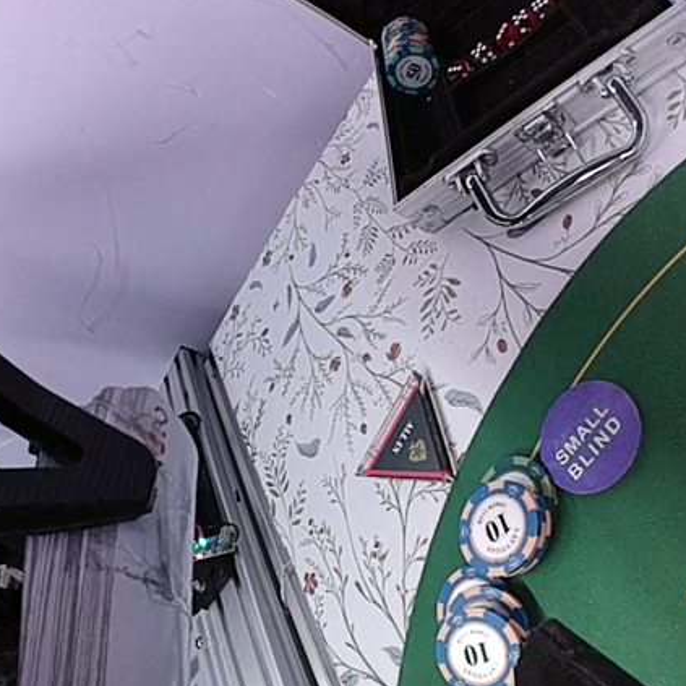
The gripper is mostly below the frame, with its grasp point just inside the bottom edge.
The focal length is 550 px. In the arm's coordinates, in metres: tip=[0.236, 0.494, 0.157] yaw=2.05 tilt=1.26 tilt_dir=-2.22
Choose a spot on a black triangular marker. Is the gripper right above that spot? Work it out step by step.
Black triangular marker: at (409, 448)
Spot straight below the gripper: (299, 662)
Offset right in the image ≈ -0.084 m (as if seen from straight overhead; perspective puts the point's pixel right of the landing spot)
Offset up in the image ≈ 0.121 m
Image right, in the arm's axes = (cos(yaw), sin(yaw)) = (cos(2.05), sin(2.05)) = (-0.461, 0.887)
Image up, in the arm's axes = (-sin(yaw), cos(yaw)) = (-0.887, -0.461)
Move = offset right × image right + offset up × image up = -0.084 × (-0.461, 0.887) + 0.121 × (-0.887, -0.461) = (-0.069, -0.130) m
Target = tip + move = (0.236, 0.494) + (-0.069, -0.130) = (0.167, 0.364) m
Distance to move = √((-0.069)² + (-0.130)²) = 0.147 m
Lined up (within 0.02 m)? 0.147 ≥ 0.02, so no
